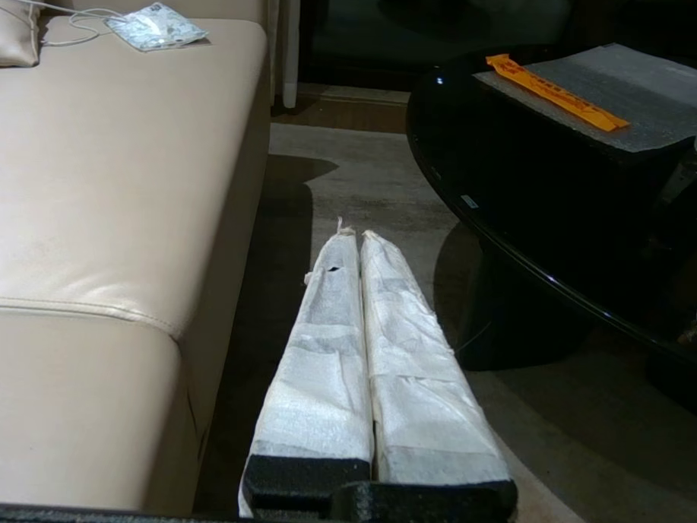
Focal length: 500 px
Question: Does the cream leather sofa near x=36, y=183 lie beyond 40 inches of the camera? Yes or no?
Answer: No.

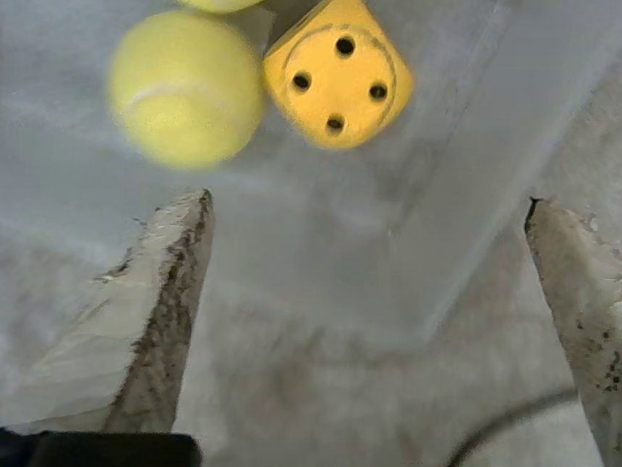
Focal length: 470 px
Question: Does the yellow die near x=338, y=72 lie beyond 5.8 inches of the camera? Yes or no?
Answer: Yes.

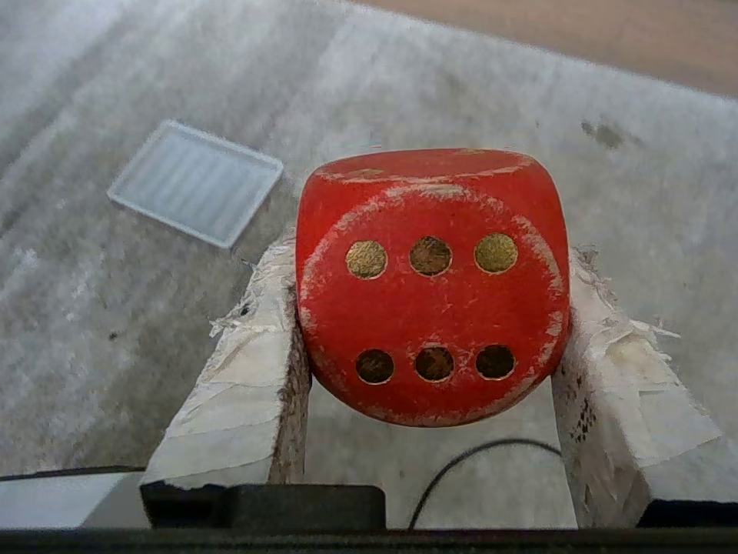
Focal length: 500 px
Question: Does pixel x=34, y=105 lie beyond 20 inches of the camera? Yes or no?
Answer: Yes.

